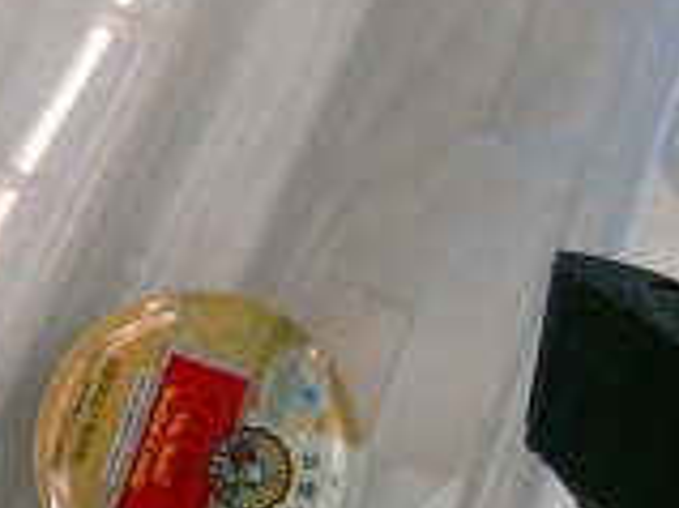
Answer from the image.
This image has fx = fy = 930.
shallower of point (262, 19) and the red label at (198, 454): red label at (198, 454)
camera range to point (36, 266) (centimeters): 22.5
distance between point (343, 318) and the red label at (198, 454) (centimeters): 5.7
